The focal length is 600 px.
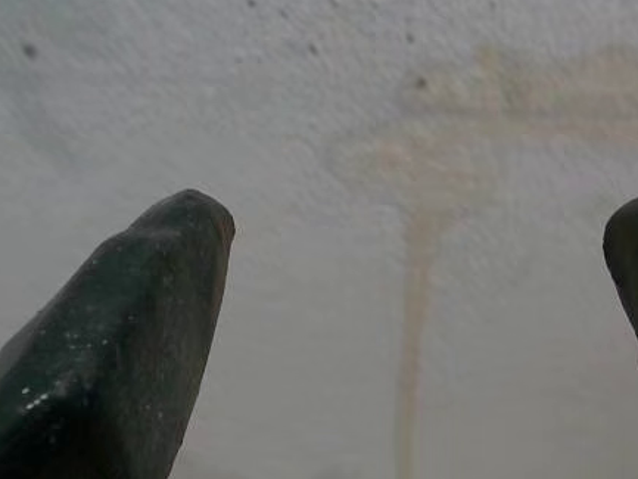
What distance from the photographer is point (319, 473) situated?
298 mm

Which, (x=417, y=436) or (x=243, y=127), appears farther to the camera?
(x=417, y=436)

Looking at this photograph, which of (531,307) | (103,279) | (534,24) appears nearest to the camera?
(103,279)

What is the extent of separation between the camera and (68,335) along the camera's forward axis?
0.213ft

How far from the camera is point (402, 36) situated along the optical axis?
154mm

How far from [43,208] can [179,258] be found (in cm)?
14.3

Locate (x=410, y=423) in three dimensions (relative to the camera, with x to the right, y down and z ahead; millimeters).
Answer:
(40, 81, 267)

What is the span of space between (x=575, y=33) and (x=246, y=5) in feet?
0.28

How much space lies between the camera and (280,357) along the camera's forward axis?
24.5 centimetres

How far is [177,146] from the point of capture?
0.18m

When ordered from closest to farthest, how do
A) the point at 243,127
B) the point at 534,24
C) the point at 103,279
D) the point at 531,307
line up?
the point at 103,279 → the point at 534,24 → the point at 243,127 → the point at 531,307

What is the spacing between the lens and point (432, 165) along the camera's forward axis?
0.593 ft

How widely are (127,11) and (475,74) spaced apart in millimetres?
93

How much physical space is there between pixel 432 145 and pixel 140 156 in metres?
0.09

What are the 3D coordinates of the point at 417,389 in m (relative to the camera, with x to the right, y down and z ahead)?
(0.041, 0.063, 0.252)

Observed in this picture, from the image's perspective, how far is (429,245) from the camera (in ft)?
0.66

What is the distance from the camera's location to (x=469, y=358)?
0.24 metres

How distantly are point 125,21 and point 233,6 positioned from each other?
0.095 feet

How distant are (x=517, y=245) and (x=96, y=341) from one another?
6.37 inches

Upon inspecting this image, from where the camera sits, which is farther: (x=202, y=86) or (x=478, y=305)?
(x=478, y=305)

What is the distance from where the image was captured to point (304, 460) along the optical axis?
291 mm

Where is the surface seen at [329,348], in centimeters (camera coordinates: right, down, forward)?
(0.4, 4.3, 23.9)
